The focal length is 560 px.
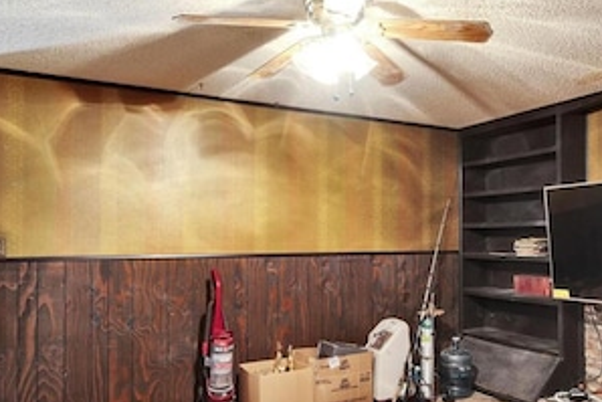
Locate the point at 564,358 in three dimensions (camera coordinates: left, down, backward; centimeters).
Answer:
(-201, 120, -395)

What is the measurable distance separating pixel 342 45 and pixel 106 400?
2.82 m

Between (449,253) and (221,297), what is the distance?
2.23 m

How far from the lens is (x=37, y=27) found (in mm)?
3095

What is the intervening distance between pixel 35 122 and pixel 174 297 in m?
1.41

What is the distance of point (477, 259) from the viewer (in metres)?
5.12

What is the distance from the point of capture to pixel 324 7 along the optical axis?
2.34 meters

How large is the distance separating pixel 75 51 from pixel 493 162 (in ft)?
10.8

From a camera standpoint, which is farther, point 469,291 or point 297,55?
point 469,291

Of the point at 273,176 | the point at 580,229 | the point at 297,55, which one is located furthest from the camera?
the point at 273,176

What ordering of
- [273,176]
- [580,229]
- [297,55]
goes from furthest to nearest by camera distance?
[273,176]
[580,229]
[297,55]

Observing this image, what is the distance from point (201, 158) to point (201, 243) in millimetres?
612

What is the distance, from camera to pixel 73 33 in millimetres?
3155

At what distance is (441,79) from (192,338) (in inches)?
98.2

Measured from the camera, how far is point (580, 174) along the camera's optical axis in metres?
4.12

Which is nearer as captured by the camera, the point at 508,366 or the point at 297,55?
the point at 297,55

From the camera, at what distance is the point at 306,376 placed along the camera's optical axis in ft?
12.7

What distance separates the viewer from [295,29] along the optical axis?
290 cm

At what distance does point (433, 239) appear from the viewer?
510 centimetres

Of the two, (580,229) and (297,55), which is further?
(580,229)

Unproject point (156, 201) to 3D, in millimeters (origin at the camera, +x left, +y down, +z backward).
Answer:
(970, 25, -4124)

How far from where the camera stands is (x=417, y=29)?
89.5 inches

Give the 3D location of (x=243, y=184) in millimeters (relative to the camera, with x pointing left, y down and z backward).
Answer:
(401, -100, -4383)
